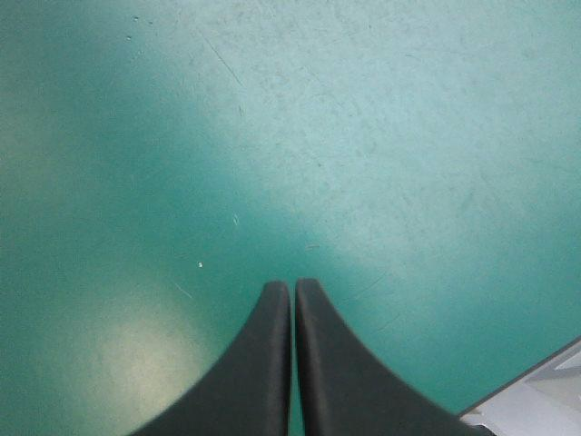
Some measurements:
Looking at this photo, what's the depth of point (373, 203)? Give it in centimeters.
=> about 28.5cm
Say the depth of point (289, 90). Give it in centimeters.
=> about 29.3cm
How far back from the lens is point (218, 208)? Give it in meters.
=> about 0.289m
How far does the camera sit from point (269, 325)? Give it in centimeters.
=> about 9.2cm
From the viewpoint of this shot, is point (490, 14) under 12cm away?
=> no
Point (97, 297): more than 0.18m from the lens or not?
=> yes
